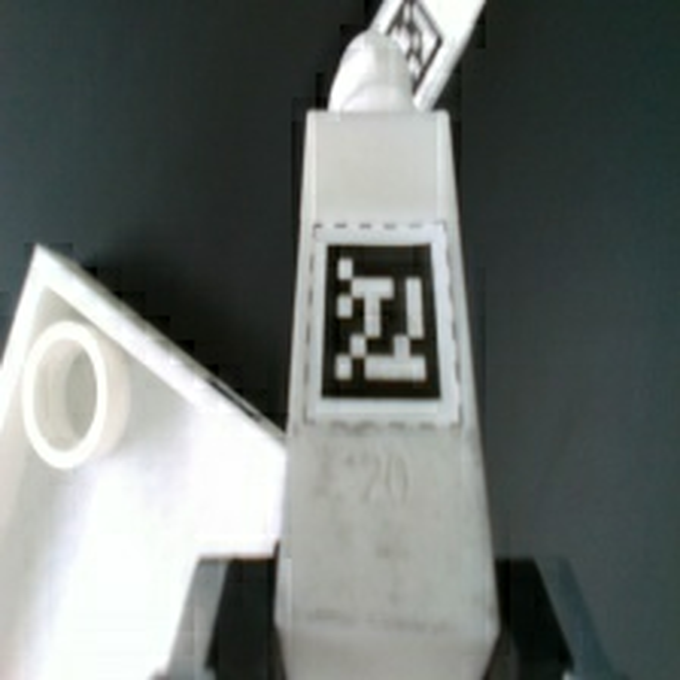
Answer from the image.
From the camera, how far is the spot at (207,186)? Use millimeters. 222 mm
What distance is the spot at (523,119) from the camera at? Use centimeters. 23.0 cm
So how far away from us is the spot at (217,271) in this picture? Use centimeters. 22.1 cm
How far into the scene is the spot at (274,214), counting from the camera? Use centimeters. 22.3 cm
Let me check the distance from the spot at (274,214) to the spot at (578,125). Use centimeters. 14.7 cm
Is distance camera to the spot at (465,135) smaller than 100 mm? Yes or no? no
